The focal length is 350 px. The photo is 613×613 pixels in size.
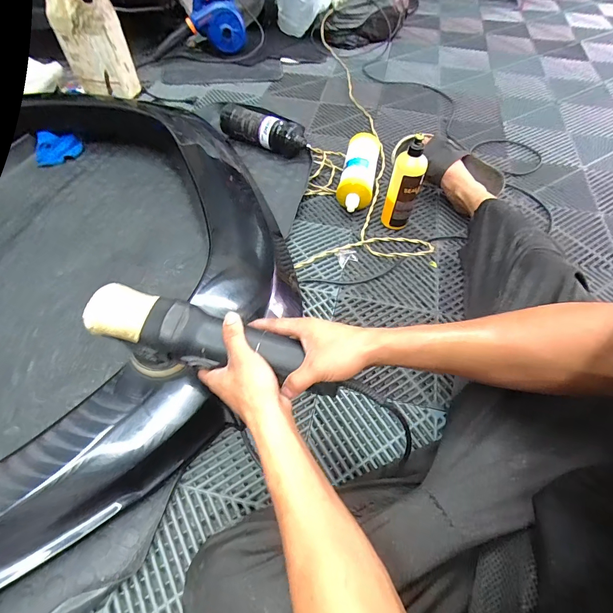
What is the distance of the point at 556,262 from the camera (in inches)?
17.89

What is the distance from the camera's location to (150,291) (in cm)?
69.9

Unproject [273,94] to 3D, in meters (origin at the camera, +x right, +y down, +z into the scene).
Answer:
(-0.112, -0.721, 1.174)

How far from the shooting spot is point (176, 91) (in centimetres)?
117.6

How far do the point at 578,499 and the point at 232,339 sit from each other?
33.2 centimetres

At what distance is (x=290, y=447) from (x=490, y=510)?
0.680 feet

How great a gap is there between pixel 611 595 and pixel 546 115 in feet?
4.274

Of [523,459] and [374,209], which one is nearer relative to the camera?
[523,459]

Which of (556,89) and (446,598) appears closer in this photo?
(446,598)

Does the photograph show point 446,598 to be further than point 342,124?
No

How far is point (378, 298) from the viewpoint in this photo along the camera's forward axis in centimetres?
70.5

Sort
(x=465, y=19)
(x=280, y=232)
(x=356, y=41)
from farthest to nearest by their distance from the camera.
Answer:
(x=465, y=19)
(x=356, y=41)
(x=280, y=232)

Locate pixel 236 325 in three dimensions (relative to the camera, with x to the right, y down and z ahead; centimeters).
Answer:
(-7.7, 2.1, 38.2)

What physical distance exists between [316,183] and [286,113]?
1.402ft

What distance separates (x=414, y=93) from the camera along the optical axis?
1.149m

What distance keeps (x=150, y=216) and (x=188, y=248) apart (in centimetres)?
15.5

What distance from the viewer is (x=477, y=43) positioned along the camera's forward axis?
55.11 inches

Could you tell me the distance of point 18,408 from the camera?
1.825ft

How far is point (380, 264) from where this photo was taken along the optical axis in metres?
0.766

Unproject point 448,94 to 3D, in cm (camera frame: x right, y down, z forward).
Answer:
(47.9, -71.3, 116.2)

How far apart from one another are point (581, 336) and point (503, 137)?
0.959 metres

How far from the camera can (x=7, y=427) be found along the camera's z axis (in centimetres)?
53.7

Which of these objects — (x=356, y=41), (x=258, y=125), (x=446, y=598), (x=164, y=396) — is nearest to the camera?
(x=446, y=598)
